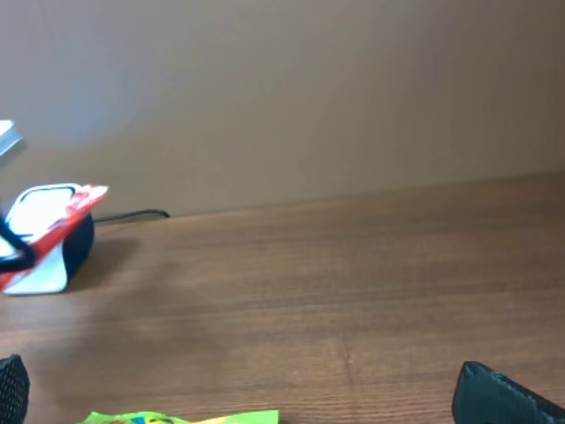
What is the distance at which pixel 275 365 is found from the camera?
0.355 meters

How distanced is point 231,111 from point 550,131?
0.421m

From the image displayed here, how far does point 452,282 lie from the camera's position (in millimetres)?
440

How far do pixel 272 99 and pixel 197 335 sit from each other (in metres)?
0.316

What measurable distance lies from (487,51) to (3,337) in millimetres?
631

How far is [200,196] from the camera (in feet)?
2.039

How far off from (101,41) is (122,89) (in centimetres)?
6.0

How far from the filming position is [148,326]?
41.1 cm

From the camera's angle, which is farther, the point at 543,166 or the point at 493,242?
the point at 543,166

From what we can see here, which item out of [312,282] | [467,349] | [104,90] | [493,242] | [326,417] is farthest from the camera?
[104,90]

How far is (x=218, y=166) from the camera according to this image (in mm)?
604

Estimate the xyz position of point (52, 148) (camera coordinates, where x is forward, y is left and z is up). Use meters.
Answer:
(0.575, 0.312, 0.086)

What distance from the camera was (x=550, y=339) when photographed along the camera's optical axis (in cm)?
36.2

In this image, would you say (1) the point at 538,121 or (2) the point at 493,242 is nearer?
(2) the point at 493,242

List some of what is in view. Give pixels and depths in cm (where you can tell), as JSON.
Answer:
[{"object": "scanner", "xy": [47, 268]}, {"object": "stick", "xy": [59, 227], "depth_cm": 46.2}]

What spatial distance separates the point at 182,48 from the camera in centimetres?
53.4

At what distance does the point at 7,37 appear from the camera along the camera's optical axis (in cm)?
51.1

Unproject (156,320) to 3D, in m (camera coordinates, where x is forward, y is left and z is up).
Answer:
(0.417, 0.122, -0.105)
